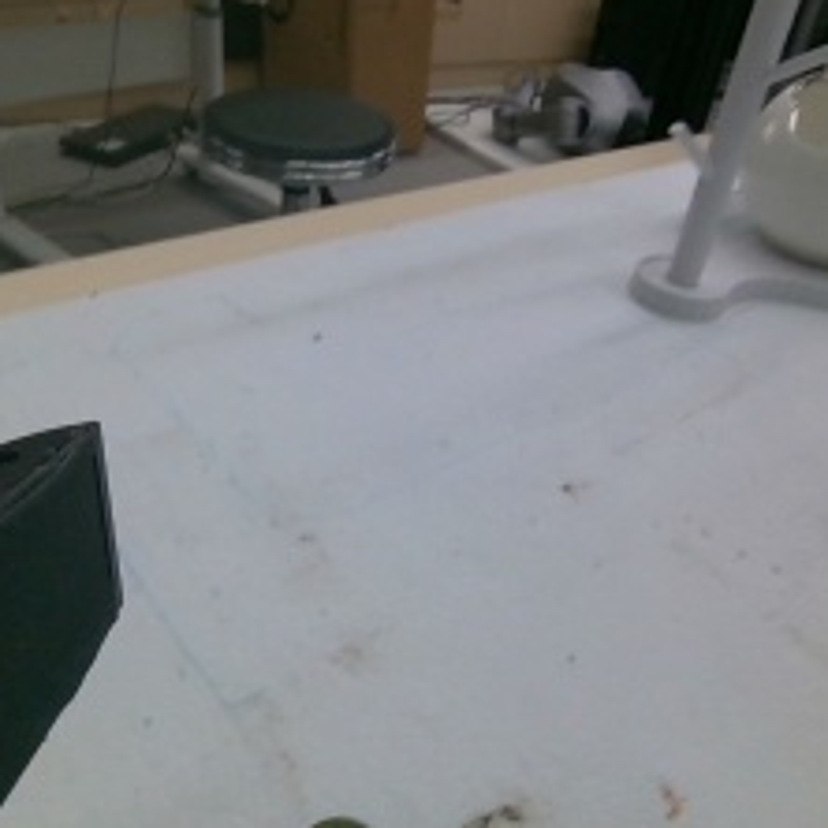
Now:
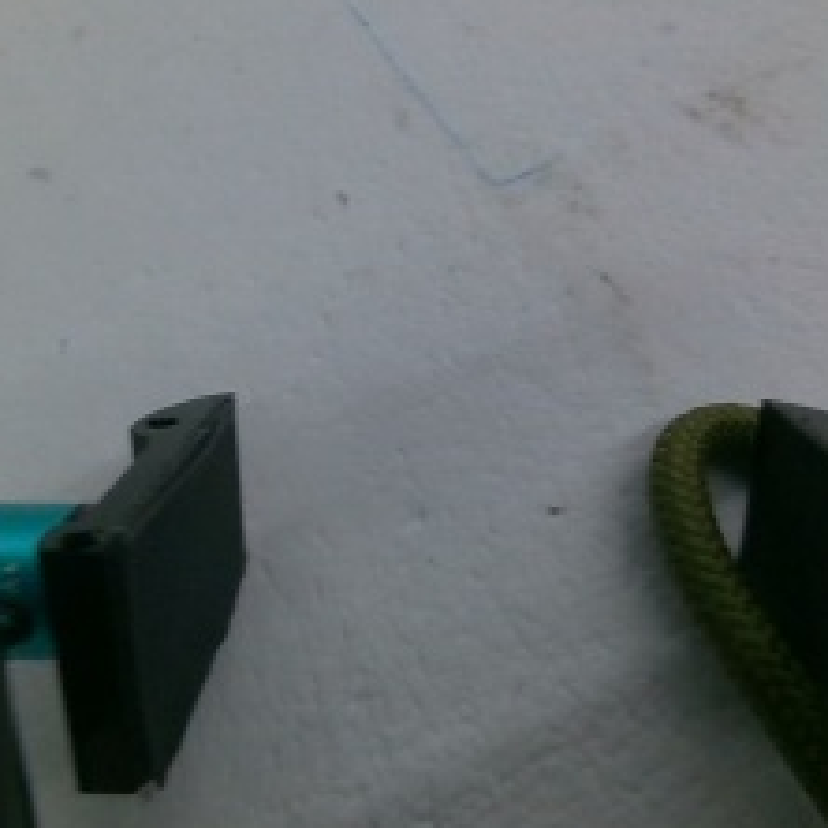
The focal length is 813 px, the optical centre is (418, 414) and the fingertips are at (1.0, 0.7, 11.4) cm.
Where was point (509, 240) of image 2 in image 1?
[235, 738]
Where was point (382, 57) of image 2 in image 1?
[173, 639]
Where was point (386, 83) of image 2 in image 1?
[174, 654]
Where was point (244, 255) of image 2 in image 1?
[91, 759]
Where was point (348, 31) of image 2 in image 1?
[156, 625]
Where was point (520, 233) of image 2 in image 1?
[241, 734]
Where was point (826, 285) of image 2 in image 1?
[394, 747]
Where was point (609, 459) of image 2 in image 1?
out of view
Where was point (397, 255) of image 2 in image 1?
[176, 752]
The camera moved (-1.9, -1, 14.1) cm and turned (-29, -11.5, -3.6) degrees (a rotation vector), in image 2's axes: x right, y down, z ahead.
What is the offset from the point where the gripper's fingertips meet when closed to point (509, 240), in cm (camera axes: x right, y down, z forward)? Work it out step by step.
Match in image 1: (235, 738)
Lens distortion: small
With the camera's turn undone = (235, 738) rotated by (29, 11.5, 3.6) degrees = (405, 301)
Disparity in x = 405 - 509 = -104 px
Pixels from centre = 405 - 418 = -13 px
Depth = (focal length * move right - pixels from centre * move ahead) / disparity = (813 * (-1.9) - (-13) * 14.1) / (-104) = (-1544.7 - (-183.3)) / (-104) = -1361.4 / (-104) = 13.1 cm
Right of the camera = (x - centre x) * depth / focal length = (509 - 418) * 13.1 / 813 = 1.5 cm
Down from the camera = (y - centre y) * depth / focal length = (240 - 414) * 13.1 / 813 = -2.8 cm
From the fingertips = (right, down, depth) - fingertips = (1.5, -2.8, 13.1) - (1.0, 0.7, 11.4) = (0.5, -3.5, 1.7) cm
Would closing now pinch that exact spot? no
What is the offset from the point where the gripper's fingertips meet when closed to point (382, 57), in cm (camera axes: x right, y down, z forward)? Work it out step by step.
Match in image 1: (173, 639)
Lens distortion: small
With the camera's turn undone = (173, 639) rotated by (29, 11.5, 3.6) degrees = (347, 206)
Disparity in y = 206 - 57 = 149 px
Pixels from centre = 206 - 414 = -208 px
Depth = (focal length * move down - pixels from centre * move ahead) / disparity = (813 * (-1) - (-208) * 14.1) / 149 = (-813 - (-2932.8)) / 149 = 2119.8 / 149 = 14.2 cm
Right of the camera = (x - centre x) * depth / focal length = (382 - 418) * 14.2 / 813 = -0.6 cm
Down from the camera = (y - centre y) * depth / focal length = (57 - 414) * 14.2 / 813 = -6.2 cm
From the fingertips = (right, down, depth) - fingertips = (-0.6, -6.2, 14.2) - (1.0, 0.7, 11.4) = (-1.6, -6.9, 2.8) cm
Would closing now pinch that exact spot? no
